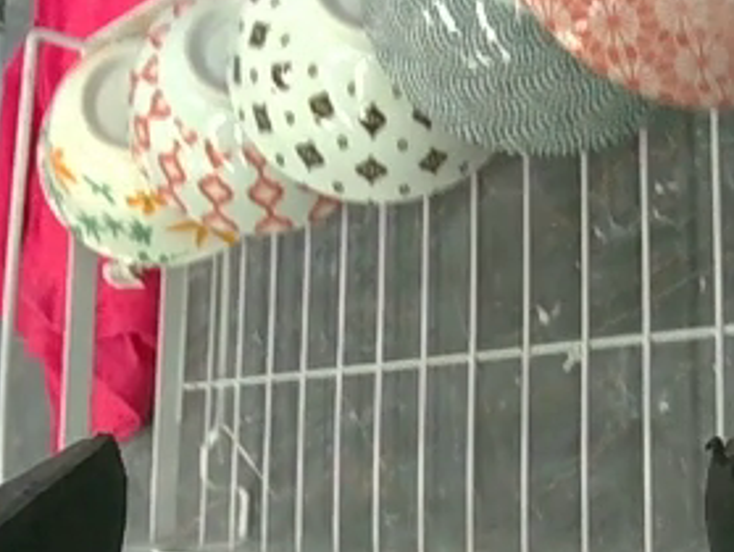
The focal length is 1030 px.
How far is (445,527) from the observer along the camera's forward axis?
45.4 cm

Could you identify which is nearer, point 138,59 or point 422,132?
point 422,132

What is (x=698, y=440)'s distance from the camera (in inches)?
14.43

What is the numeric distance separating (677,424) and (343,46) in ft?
0.596

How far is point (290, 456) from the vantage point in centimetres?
54.4

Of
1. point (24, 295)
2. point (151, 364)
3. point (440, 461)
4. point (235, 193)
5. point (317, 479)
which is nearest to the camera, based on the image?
point (235, 193)

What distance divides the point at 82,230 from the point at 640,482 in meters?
0.285

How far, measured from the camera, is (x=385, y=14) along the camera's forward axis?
330mm

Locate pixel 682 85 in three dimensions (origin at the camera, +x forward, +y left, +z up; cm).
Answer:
(27.6, -8.5, 5.1)

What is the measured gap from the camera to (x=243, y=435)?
0.579 meters

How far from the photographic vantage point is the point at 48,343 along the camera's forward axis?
741 mm

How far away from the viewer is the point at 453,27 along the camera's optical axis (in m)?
0.310

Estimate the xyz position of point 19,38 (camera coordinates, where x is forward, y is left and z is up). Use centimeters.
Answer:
(91.8, 29.8, 20.4)

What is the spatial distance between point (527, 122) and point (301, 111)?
8.5 centimetres

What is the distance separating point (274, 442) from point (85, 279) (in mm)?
131

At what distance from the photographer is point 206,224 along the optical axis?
45.0cm

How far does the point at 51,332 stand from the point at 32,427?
0.293 ft

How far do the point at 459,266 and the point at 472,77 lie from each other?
164mm

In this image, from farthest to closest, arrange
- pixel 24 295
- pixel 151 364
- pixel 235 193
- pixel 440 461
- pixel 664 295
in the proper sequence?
pixel 24 295
pixel 151 364
pixel 440 461
pixel 235 193
pixel 664 295

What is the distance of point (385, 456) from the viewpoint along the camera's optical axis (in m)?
0.490

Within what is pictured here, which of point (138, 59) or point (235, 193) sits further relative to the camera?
point (138, 59)

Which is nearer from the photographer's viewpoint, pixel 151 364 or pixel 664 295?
pixel 664 295

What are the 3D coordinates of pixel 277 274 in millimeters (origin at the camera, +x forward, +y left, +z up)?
(572, 49, 0)
